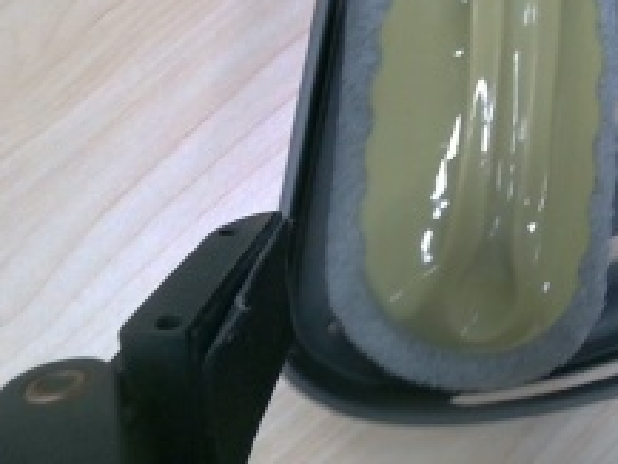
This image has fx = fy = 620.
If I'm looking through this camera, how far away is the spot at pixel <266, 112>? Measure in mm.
around 197 millimeters
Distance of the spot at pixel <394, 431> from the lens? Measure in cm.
around 19.0 centimeters
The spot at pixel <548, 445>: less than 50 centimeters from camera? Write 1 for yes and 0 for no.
1
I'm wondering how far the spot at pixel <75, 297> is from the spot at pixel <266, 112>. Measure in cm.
around 7.9 centimeters
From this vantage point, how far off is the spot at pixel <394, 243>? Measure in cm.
around 15.5 centimeters
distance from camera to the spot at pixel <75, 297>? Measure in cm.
around 20.0 centimeters
